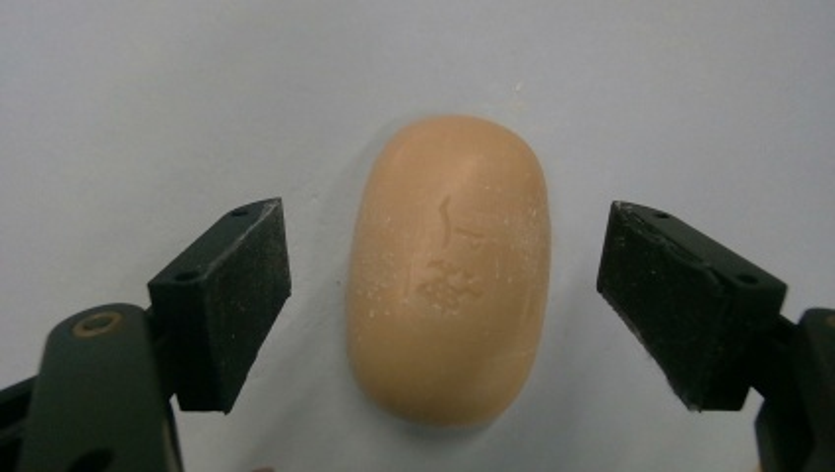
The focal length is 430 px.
Exceeds 3 cm in width: the oval peach-coloured soap bar at pixel (449, 256)? Answer: yep
What's the end-to-end length of the oval peach-coloured soap bar at pixel (449, 256)? Use cm. Answer: approx. 9.2 cm
